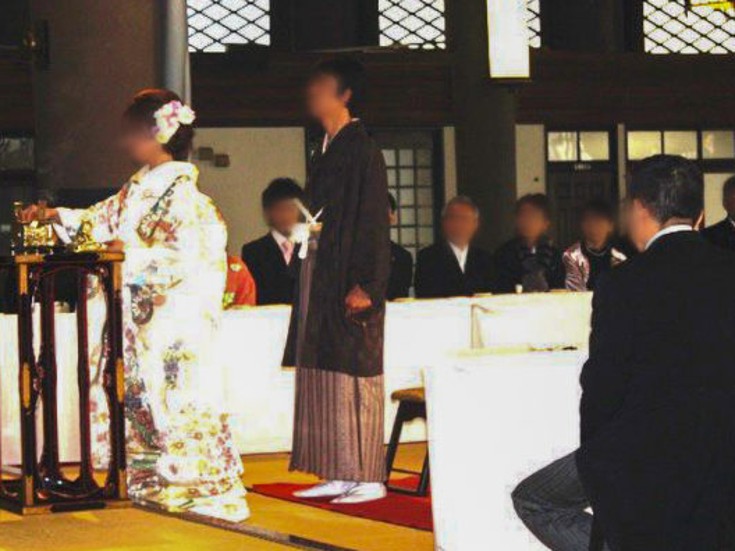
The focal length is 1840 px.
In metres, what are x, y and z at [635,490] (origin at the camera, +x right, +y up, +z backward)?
(0.52, -0.41, -3.56)

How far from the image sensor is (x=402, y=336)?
7704mm

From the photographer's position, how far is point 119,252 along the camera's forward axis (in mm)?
5176

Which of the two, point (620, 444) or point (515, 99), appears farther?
point (515, 99)

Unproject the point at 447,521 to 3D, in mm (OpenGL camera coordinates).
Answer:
(189, -580, -4346)

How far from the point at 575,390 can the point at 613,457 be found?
0.70 meters

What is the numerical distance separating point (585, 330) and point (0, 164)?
6706 mm

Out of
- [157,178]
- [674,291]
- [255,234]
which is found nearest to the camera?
[674,291]

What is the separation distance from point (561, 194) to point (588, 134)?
0.60 meters

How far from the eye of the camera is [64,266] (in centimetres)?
518

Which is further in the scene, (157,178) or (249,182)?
(249,182)

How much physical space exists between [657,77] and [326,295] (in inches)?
386

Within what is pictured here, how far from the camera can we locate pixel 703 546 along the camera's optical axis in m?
3.54

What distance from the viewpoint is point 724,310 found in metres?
3.56

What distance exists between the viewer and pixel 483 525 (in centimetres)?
431

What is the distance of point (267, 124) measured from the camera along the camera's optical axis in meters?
13.9

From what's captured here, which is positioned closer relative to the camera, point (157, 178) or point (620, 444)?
point (620, 444)

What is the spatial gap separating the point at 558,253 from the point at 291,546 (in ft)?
15.6

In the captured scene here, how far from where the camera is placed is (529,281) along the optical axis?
29.2 ft

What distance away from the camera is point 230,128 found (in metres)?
13.8

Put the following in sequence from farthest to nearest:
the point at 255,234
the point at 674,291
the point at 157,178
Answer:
the point at 255,234
the point at 157,178
the point at 674,291

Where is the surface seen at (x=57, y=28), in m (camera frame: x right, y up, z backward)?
(-1.30, 1.04, -7.70)

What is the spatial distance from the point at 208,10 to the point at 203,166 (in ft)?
5.38
